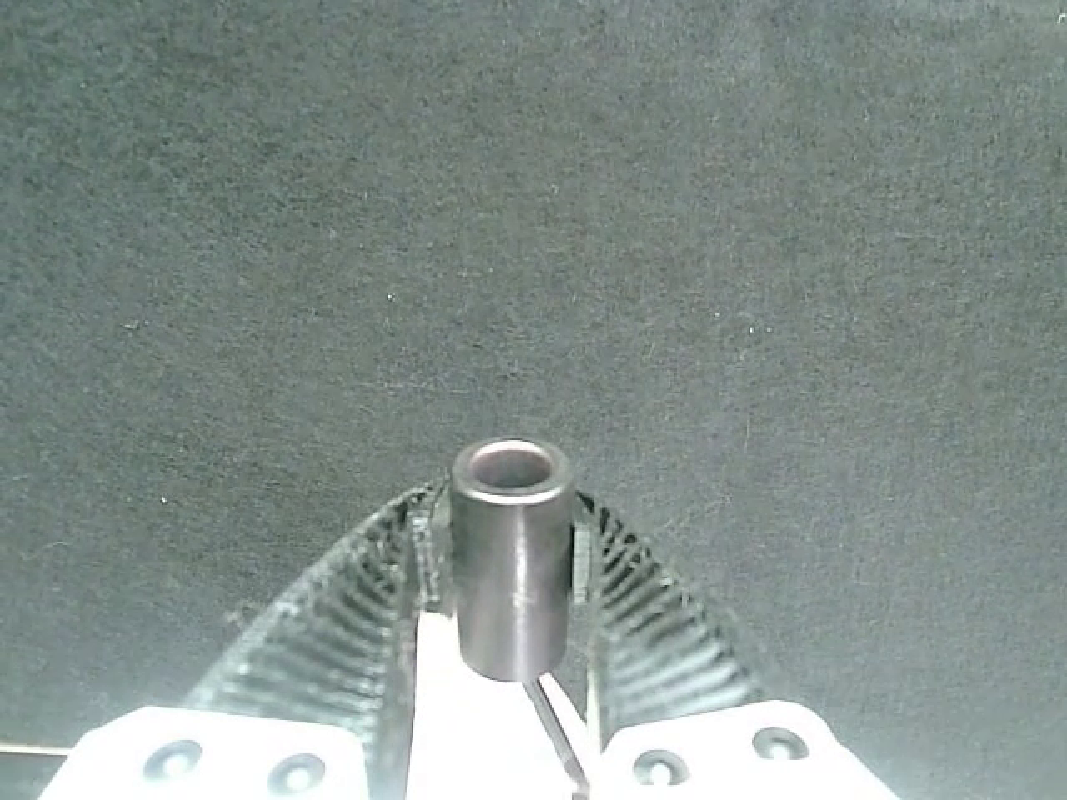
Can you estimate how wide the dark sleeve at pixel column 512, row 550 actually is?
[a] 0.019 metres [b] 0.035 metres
a
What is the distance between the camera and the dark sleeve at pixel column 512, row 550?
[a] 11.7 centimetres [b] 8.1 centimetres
a
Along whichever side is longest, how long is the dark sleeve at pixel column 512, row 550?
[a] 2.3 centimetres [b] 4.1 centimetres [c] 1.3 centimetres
b
